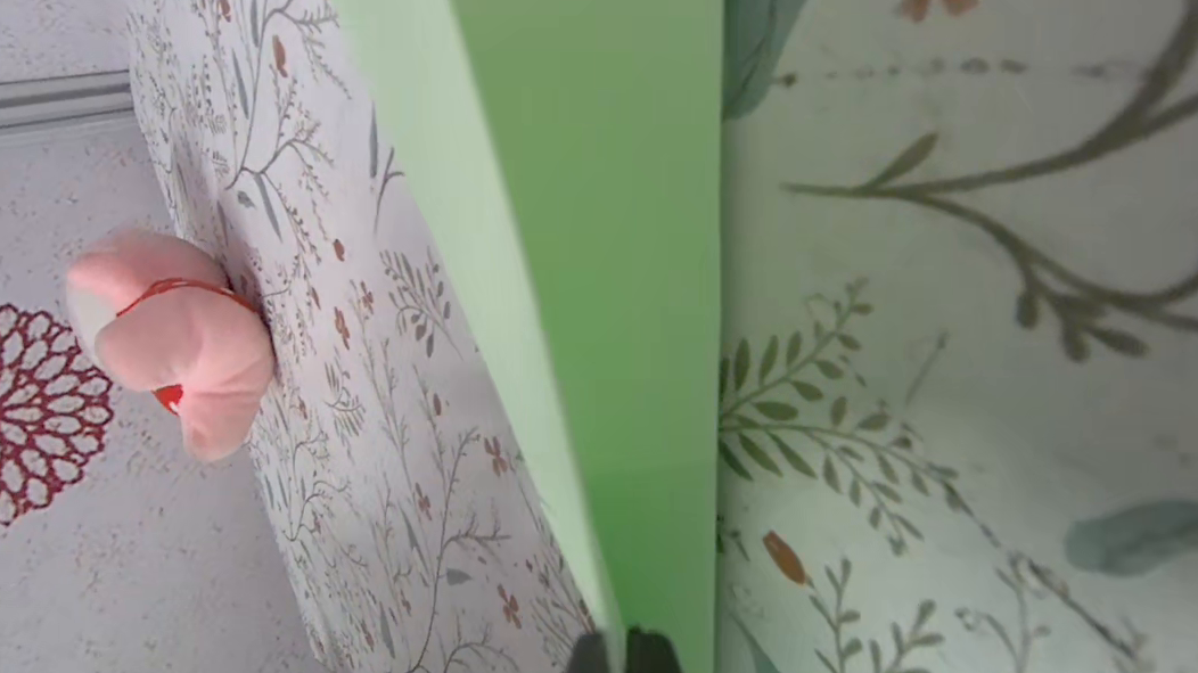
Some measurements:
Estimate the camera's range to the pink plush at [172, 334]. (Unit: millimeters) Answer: 396 mm
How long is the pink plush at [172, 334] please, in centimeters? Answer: 12.5 cm
